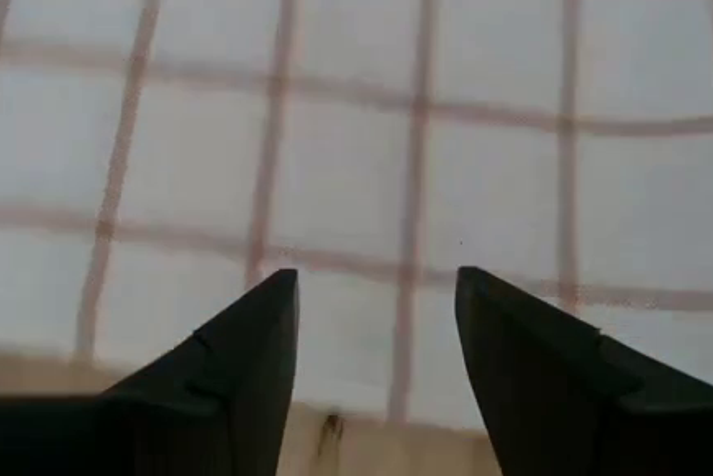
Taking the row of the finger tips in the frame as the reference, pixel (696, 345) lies below it.
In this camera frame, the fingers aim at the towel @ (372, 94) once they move up.
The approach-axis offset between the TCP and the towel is 4.8 in.
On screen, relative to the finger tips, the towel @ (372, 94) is higher.
